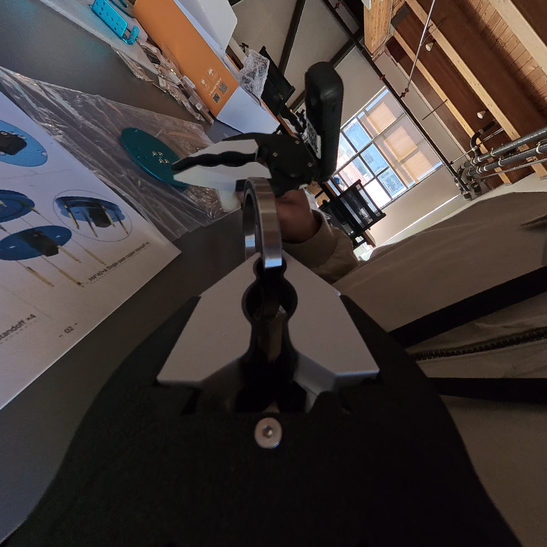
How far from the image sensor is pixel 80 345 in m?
0.12

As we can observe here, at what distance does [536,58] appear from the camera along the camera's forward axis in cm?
249.8

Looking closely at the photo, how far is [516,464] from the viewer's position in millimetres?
133

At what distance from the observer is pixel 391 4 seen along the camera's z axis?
394.2 cm

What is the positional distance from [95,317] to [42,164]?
118mm

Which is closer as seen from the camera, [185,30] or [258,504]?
[258,504]

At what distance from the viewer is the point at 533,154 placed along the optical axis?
2976mm

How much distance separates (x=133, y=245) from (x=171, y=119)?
28.2cm

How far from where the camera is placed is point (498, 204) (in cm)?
27.3

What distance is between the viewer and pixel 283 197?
31.1 centimetres

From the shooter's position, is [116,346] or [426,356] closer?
[116,346]

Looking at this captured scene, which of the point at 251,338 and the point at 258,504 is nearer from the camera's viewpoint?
the point at 258,504

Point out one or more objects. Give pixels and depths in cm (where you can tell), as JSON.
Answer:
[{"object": "steel ring", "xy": [266, 219]}, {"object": "disc", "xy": [142, 151], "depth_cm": 24.5}, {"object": "orange-and-white box", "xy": [189, 56], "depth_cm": 50.2}]

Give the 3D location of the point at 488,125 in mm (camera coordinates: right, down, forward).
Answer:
(3777, -2599, 4038)

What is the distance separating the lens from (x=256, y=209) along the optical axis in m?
0.12

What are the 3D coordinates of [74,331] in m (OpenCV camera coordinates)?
(-0.104, 0.030, 0.119)

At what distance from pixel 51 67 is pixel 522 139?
4.74m

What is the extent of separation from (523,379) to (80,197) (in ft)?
1.06
